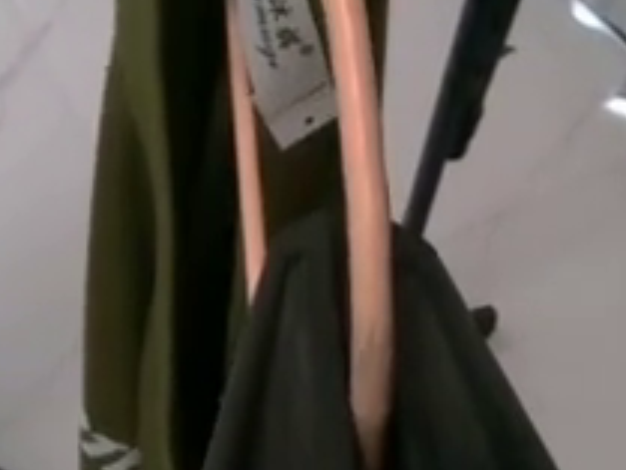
From where this photo was taken, how far away is point x=579, y=267?
143 cm.
What's the camera depth reading for point x=73, y=121?
148 cm.
Point x=73, y=106: less than 200 cm from camera? Reply YES or NO.
YES.
